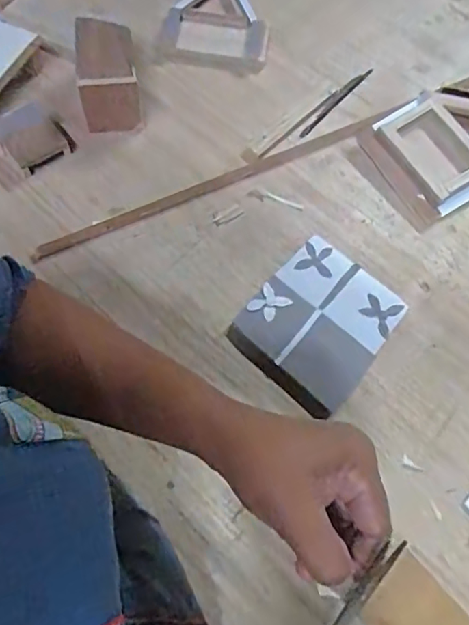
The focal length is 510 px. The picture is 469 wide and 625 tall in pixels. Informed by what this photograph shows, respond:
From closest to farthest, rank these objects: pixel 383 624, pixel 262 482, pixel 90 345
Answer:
pixel 262 482
pixel 90 345
pixel 383 624

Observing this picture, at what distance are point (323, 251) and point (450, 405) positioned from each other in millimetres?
192

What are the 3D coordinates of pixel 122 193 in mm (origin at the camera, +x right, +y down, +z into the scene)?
(-130, -137, 560)

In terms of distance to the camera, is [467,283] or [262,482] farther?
[467,283]

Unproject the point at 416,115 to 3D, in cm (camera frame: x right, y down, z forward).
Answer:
(21.8, -23.9, 60.3)

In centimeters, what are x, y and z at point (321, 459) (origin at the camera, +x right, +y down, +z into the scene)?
(4.6, 7.8, 28.7)

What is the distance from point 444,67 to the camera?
0.674m

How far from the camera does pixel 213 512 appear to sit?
461 millimetres

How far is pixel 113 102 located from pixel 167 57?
0.438ft

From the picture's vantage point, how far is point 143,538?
368 millimetres

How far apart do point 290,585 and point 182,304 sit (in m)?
0.261

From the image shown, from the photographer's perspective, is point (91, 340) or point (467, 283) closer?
point (91, 340)

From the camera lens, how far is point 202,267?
53.6cm

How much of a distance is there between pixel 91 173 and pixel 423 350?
0.409m

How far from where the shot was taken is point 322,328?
1.691 feet

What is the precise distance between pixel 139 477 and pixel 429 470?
10.31 inches

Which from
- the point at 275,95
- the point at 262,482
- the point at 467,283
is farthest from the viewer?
the point at 275,95

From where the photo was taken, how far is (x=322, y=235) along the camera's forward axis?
555 mm

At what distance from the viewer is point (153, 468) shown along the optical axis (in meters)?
0.468

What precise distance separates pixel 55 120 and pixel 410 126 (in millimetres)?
423

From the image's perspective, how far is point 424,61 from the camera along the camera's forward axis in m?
0.671

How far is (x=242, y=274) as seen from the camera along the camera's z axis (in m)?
0.533

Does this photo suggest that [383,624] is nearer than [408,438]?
Yes
